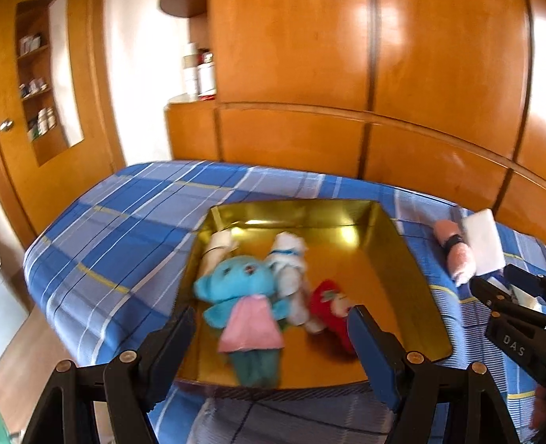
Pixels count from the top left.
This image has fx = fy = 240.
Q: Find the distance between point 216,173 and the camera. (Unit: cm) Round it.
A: 58 cm
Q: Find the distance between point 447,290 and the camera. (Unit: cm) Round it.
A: 26 cm
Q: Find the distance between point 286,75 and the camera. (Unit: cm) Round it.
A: 47 cm
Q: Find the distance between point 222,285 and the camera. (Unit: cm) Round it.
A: 23 cm
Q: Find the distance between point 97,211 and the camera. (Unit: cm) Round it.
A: 47 cm
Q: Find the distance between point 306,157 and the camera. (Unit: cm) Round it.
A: 57 cm
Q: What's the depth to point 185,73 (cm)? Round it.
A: 84 cm
